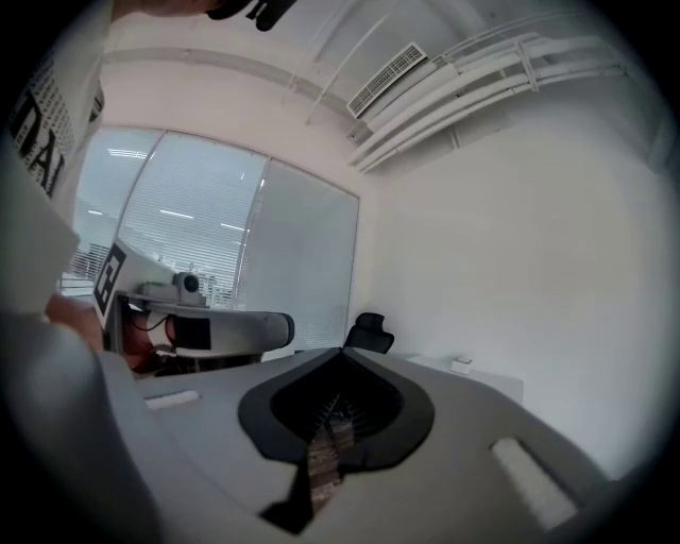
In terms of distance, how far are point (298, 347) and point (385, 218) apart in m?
1.751

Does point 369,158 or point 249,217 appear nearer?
point 249,217

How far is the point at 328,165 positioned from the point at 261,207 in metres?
0.946

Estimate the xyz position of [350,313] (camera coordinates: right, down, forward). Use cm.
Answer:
(10.0, 49.4, 175.4)

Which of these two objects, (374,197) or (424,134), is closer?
(424,134)

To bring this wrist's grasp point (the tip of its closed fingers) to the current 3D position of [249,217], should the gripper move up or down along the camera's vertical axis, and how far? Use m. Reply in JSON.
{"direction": "up", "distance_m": 0.503}

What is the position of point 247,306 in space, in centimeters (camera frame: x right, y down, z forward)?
(-77.5, 30.3, 119.7)

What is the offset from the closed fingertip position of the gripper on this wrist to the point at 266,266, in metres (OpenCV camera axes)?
(-0.634, -0.084, 1.193)

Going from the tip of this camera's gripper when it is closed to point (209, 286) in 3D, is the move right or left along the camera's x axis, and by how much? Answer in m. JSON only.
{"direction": "left", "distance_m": 1.028}

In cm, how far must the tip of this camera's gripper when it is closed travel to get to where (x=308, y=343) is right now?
155.8

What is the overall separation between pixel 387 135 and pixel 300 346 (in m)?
2.381

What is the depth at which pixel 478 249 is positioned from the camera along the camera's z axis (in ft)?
3.240

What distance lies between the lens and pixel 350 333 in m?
1.689

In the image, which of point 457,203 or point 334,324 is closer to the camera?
point 457,203

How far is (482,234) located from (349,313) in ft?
4.804

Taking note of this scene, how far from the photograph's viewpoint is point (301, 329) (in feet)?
4.727

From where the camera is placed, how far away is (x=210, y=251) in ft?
3.504

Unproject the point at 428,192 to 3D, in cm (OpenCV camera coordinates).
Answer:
(88.3, -77.7, 141.5)

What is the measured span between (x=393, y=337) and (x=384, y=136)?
6.486 feet

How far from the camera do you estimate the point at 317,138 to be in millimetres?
1585

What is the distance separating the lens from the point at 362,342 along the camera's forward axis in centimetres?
151.5

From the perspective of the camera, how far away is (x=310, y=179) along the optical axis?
1548 mm

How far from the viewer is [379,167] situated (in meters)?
2.083

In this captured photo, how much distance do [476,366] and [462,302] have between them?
48.7 cm

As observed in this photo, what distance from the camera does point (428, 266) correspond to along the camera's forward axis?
4.416 feet
